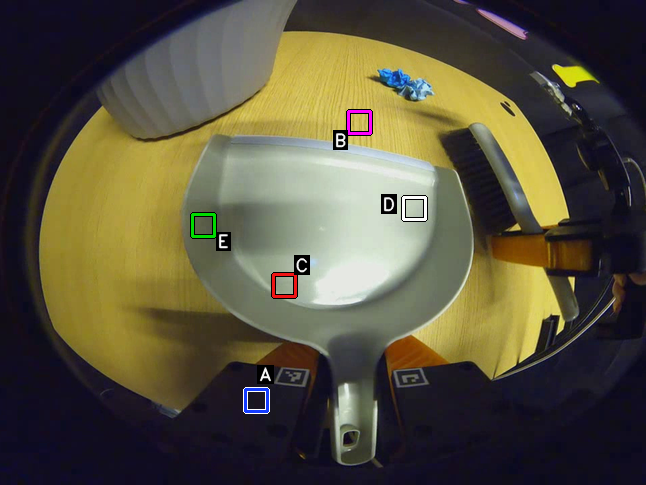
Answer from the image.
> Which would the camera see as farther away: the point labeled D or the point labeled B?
point labeled B
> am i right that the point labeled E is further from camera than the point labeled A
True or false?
true
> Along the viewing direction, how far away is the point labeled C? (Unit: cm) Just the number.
13.7
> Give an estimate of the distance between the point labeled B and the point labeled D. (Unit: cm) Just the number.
10.9
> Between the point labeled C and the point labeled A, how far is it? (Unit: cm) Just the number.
8.8
